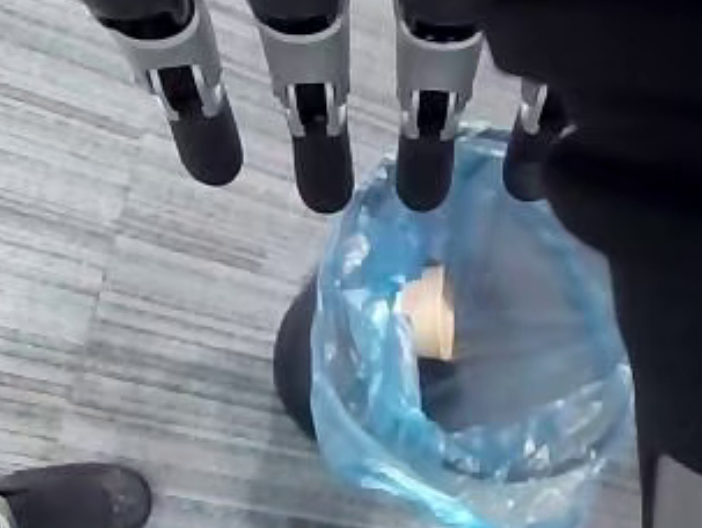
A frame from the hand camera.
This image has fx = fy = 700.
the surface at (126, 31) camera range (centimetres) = 12.9
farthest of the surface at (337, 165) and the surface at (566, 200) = surface at (337, 165)
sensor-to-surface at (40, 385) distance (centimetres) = 55.7
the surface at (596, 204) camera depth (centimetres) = 6.3
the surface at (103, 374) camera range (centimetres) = 57.0
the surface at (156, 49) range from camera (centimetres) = 13.5
